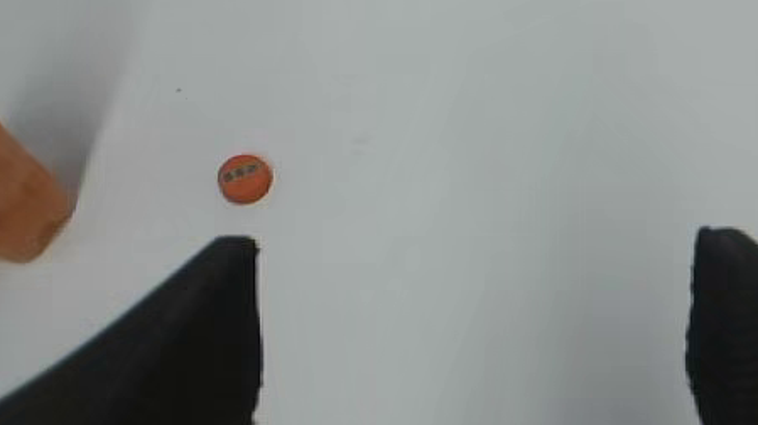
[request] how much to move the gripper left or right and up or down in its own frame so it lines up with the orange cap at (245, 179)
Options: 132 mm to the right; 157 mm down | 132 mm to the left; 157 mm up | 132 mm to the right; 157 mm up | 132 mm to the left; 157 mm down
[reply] 132 mm to the left; 157 mm down
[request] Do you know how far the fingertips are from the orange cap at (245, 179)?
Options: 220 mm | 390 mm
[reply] 390 mm
